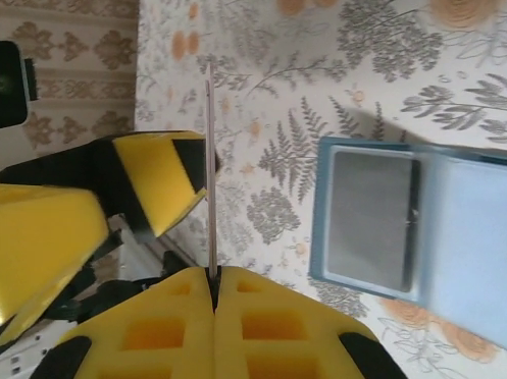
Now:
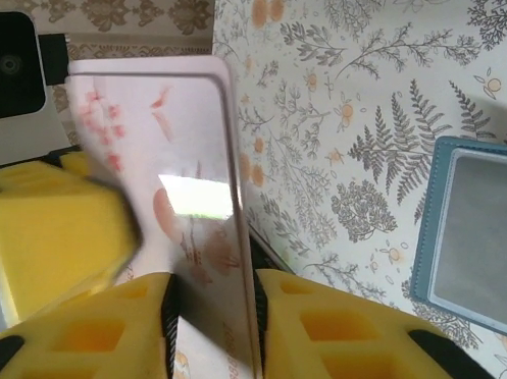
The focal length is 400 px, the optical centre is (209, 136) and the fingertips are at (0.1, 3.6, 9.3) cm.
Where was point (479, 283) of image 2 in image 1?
[358, 254]
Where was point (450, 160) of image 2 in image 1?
[329, 155]
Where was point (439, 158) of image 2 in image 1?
[322, 155]
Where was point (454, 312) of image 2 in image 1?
[343, 283]
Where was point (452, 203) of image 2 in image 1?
[334, 190]
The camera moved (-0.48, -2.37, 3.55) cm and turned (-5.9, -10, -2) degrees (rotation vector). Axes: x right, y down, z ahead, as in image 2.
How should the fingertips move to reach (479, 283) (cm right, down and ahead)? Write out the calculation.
In image 1: (358, 254)
Lens distortion: small
With the camera's turn undone = (358, 254) rotated by (5.9, 10, 2) degrees = (435, 225)
Parallax in y = 225 - 283 = -58 px
Pixels from centre = 225 - 136 = 89 px
Depth = (focal length * move down - pixels from centre * move ahead) / parallax = (400 * (-2.37) - 89 * 3.55) / (-58) = (-948 - 315.95) / (-58) = -1263.95 / (-58) = 21.8 cm
Right of the camera ≈ 15.0 cm
Down from the camera ≈ 8.1 cm
From the fingertips = (right, down, depth) - fingertips = (15.0, 8.1, 21.8) - (0.1, 3.6, 9.3) = (14.9, 4.5, 12.5) cm
Between the fingers? no
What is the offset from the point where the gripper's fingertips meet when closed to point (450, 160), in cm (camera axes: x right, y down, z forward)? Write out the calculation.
In image 1: (329, 155)
Lens distortion: small
With the camera's turn undone = (329, 155) rotated by (5.9, 10, 2) degrees = (410, 119)
Parallax in y = 119 - 160 = -41 px
Pixels from centre = 119 - 136 = -17 px
Depth = (focal length * move down - pixels from centre * move ahead) / parallax = (400 * (-2.37) - (-17) * 3.55) / (-41) = (-948 - (-60.35)) / (-41) = -887.65 / (-41) = 21.6 cm
Right of the camera ≈ 13.2 cm
Down from the camera ≈ 1.3 cm
From the fingertips = (right, down, depth) - fingertips = (13.2, 1.3, 21.6) - (0.1, 3.6, 9.3) = (13.1, -2.3, 12.3) cm
Between the fingers? no
